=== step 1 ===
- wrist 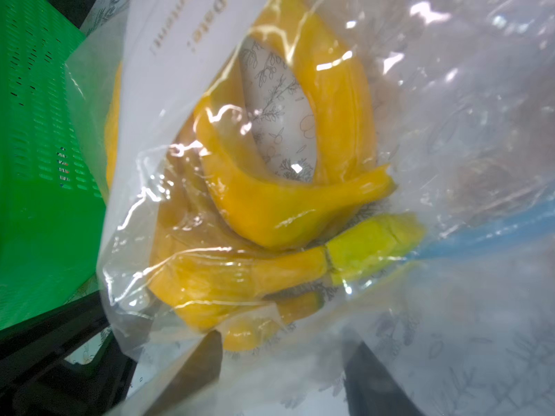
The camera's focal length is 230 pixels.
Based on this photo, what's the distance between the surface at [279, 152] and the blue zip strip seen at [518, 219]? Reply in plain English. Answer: Approximately 11.3 centimeters.
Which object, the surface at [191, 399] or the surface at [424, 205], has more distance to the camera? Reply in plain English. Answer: The surface at [424, 205] is farther.
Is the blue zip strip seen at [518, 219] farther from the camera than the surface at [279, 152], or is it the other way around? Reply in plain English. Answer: I'd go with the surface at [279, 152].
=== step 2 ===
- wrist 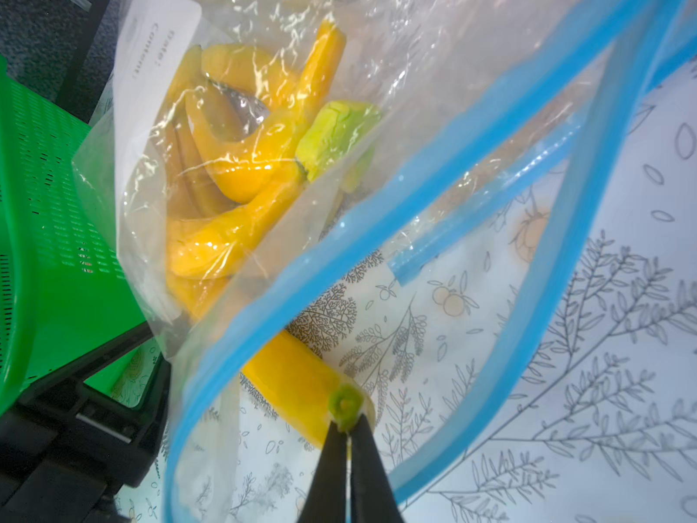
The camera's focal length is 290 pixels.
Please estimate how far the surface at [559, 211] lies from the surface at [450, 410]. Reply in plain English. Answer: Estimated: 9.6 centimeters.
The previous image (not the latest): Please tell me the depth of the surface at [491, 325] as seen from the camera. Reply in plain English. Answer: Approximately 9.9 centimeters.
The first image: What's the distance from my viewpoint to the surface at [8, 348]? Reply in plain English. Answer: Roughly 9.6 centimeters.
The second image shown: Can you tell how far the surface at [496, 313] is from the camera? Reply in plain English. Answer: It's roughly 13.4 centimeters from the lens.
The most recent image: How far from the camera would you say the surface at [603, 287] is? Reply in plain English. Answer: I'd estimate 11.7 centimeters.
